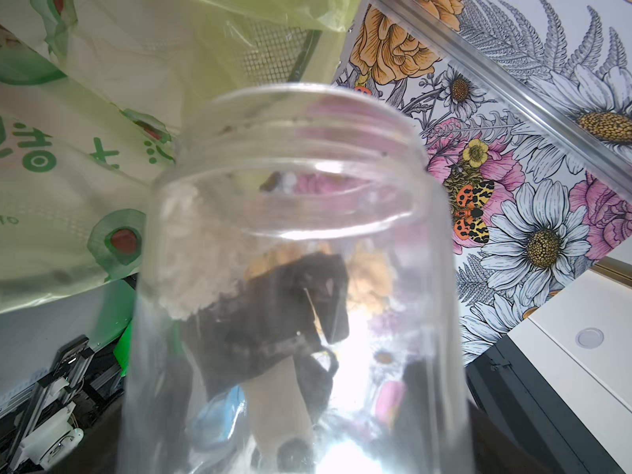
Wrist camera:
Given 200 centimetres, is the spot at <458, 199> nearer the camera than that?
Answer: Yes
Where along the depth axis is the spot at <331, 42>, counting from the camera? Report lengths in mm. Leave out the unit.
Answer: 179
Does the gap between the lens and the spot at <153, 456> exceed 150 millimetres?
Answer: No
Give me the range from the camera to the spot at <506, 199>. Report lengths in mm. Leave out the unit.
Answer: 735
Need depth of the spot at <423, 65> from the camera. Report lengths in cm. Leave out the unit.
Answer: 69.3
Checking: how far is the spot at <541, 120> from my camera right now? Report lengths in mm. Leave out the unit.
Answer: 666
